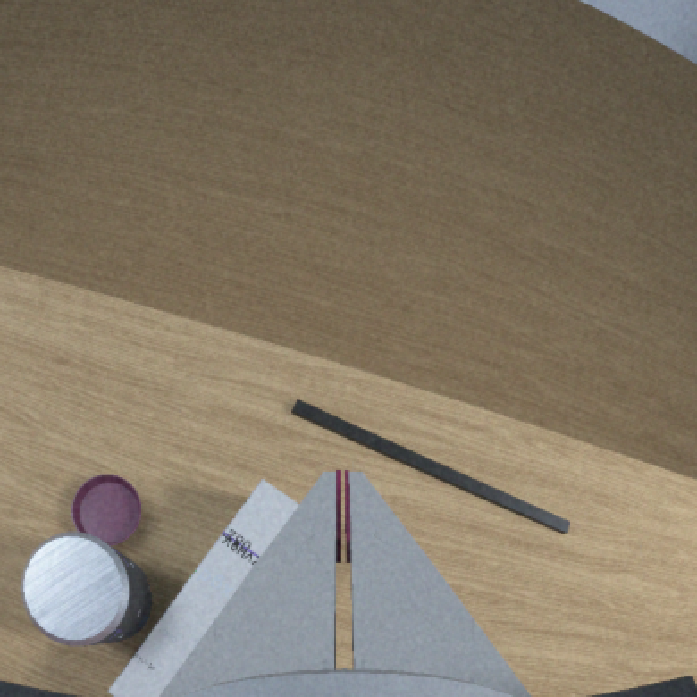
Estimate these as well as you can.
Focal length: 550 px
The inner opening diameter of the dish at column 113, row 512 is 5.8 centimetres.
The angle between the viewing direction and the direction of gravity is 31°.
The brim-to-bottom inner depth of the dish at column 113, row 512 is 1.1 centimetres.
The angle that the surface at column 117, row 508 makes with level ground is 0°.
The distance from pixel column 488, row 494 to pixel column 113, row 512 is 33.3 centimetres.
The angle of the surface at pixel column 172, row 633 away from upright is 90°.
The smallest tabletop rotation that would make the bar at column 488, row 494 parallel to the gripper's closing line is 22°.
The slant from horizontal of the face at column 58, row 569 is 0°.
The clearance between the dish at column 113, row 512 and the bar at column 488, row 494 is 15.3 centimetres.
